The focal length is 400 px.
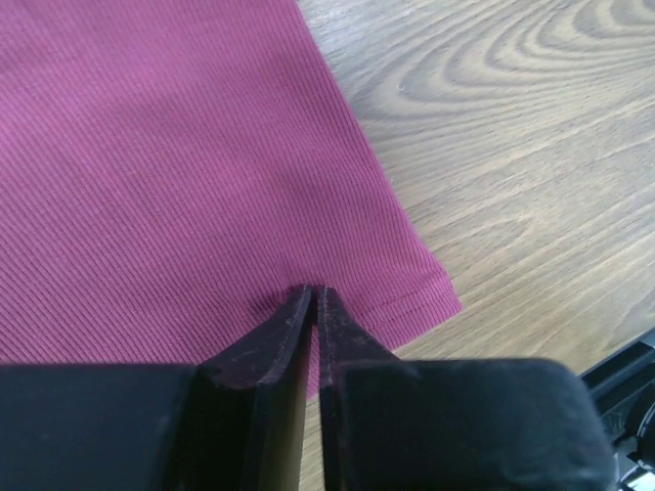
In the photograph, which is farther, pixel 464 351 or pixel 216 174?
pixel 464 351

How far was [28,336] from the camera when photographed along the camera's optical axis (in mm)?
119

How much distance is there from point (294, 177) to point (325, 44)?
0.145ft

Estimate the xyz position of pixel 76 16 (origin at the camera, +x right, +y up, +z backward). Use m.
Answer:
(-0.067, 0.061, -0.104)

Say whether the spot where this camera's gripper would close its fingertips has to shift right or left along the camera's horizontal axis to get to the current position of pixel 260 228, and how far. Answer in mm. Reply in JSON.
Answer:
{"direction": "left", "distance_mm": 18}

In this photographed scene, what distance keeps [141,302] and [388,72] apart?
11.5 centimetres

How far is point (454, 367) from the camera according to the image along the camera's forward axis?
0.034 meters

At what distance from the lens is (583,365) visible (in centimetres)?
23.6

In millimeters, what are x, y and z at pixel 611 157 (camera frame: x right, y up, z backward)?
(138, 46, -195)

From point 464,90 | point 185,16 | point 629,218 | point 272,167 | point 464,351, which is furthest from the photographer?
point 629,218

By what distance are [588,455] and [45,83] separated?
0.449 feet

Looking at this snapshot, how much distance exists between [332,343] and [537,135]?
143 mm

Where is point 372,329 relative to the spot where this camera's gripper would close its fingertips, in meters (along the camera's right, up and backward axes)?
(0.023, -0.016, -0.013)

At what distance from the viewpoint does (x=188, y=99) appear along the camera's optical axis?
0.119 meters

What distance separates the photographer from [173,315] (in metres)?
0.134

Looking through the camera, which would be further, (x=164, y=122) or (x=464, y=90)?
(x=464, y=90)

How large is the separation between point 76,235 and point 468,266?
15.1 cm

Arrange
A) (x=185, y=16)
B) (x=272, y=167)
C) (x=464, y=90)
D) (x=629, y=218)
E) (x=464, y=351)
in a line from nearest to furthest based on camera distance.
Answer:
(x=185, y=16)
(x=272, y=167)
(x=464, y=90)
(x=464, y=351)
(x=629, y=218)

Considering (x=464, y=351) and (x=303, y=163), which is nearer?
(x=303, y=163)

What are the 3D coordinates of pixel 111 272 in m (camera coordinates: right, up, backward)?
(-0.069, -0.007, -0.124)

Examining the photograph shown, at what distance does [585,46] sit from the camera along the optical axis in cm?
17.0

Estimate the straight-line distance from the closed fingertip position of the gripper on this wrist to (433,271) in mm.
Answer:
52

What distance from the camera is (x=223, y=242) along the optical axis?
0.443 feet

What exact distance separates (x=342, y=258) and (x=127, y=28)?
3.84 inches

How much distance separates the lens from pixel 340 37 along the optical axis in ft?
0.430

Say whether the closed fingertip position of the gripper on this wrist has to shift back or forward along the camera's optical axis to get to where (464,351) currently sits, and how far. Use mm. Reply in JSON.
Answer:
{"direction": "forward", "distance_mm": 44}

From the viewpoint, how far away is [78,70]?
0.353 feet
